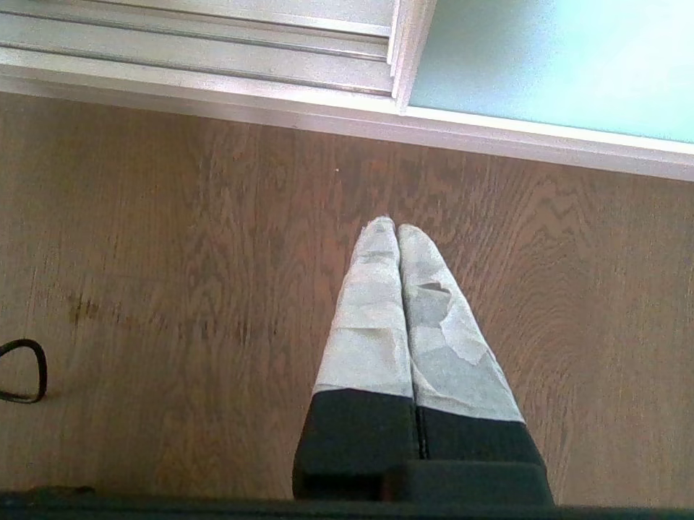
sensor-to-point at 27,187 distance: 594 millimeters
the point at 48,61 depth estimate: 532 millimeters
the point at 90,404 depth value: 578 millimeters
